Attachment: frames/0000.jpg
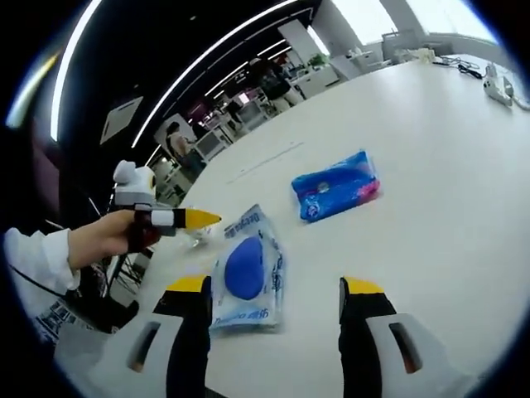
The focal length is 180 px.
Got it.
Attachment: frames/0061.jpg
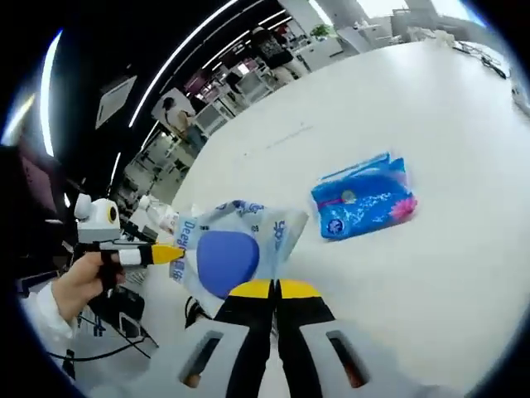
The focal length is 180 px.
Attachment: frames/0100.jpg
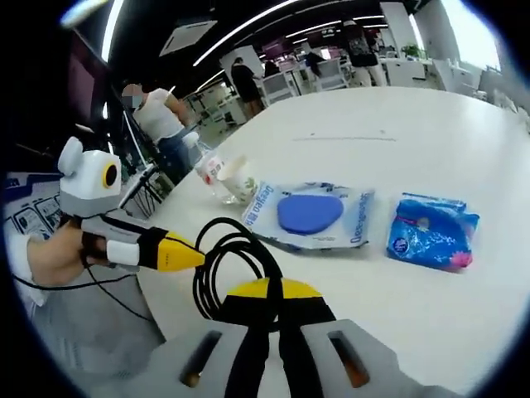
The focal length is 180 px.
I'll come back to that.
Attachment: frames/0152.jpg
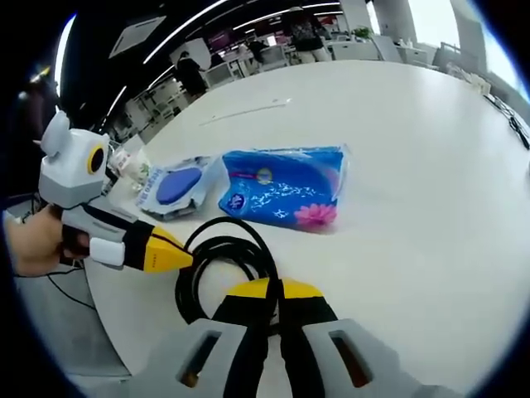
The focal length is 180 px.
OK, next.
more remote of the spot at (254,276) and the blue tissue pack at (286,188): The blue tissue pack at (286,188)
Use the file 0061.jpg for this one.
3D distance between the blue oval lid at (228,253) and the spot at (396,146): 28.7 cm
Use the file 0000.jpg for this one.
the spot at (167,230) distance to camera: 21.7 cm
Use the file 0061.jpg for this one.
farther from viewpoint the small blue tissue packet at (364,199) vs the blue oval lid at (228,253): The small blue tissue packet
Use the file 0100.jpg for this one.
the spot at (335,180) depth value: 30.5 cm
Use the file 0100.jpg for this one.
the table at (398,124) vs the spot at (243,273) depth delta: 10.4 cm
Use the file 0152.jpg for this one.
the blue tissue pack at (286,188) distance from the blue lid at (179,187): 17.7 cm
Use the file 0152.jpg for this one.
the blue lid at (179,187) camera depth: 24.8 cm
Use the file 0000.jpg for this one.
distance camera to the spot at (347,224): 21.7 cm
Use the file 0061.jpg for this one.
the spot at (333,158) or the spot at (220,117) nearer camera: The spot at (333,158)
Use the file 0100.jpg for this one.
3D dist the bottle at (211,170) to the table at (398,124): 48.1 cm
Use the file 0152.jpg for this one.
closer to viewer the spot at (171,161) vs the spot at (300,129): The spot at (300,129)
